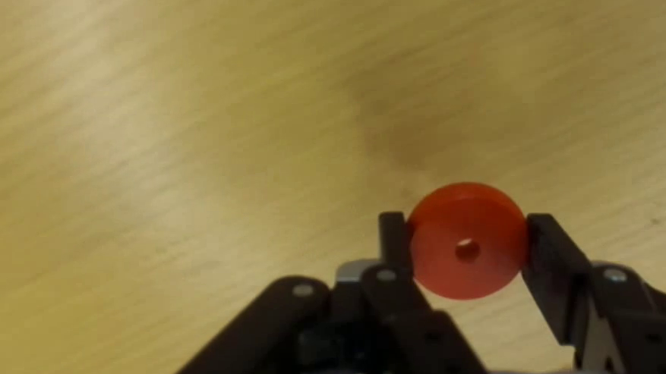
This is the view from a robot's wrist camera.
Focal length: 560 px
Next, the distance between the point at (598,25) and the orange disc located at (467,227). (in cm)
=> 8.2 cm
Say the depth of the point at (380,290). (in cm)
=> 12.0 cm
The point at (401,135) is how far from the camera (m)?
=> 0.189 m
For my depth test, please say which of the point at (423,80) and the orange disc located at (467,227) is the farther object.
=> the point at (423,80)
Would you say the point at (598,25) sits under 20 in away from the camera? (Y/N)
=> Y
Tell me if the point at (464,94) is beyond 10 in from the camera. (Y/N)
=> N
